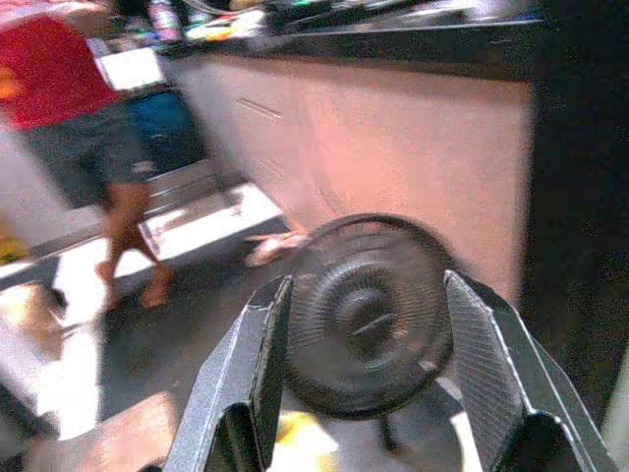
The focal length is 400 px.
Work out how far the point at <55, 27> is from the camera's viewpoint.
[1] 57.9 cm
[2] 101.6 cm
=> 2
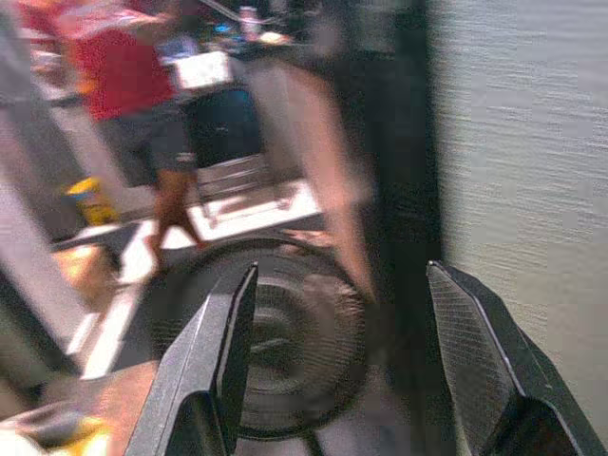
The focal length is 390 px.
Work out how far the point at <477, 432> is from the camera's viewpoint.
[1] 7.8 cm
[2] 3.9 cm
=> 1
